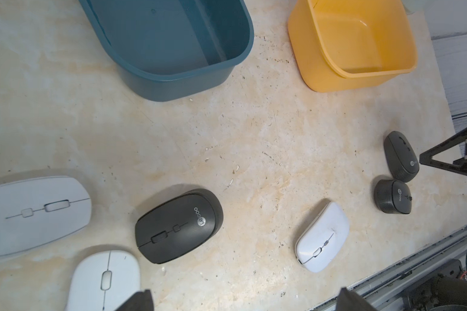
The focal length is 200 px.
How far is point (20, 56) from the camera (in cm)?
20.1
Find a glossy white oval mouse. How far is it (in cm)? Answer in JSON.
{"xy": [10, 218], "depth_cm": 16.3}
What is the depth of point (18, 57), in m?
0.200
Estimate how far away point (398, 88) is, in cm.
45.1
